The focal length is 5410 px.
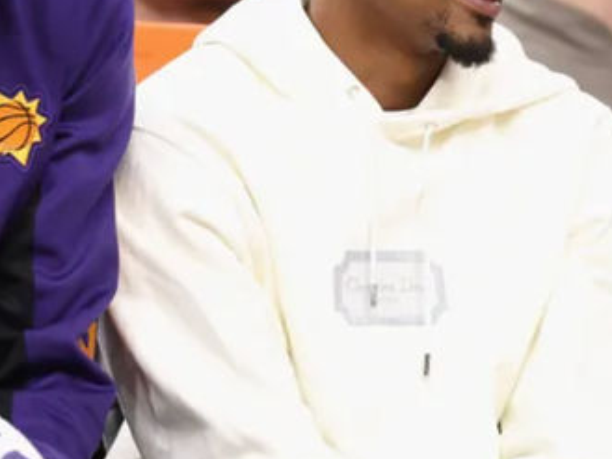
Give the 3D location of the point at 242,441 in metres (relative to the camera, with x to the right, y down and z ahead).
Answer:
(-0.09, 0.30, 7.65)

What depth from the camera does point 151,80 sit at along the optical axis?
27.8ft

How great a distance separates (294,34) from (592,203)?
1.77 ft

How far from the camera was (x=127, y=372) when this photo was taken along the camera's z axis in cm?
807

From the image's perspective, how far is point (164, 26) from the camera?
33.4 feet

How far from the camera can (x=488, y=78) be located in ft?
27.8

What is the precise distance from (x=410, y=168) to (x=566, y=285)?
295 millimetres

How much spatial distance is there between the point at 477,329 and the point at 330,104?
0.46m

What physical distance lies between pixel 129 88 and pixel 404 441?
0.69 m

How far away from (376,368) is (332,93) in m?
0.56

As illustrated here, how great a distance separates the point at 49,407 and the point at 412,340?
692 millimetres

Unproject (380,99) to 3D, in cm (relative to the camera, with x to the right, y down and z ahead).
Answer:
(12, -20, 844)

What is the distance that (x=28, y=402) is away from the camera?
7453mm

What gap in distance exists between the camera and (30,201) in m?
7.70

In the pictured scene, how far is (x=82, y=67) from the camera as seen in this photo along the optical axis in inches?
311

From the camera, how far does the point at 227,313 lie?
778cm

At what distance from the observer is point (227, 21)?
8531 millimetres

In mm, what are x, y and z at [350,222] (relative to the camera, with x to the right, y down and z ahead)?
(66, -11, 8041)
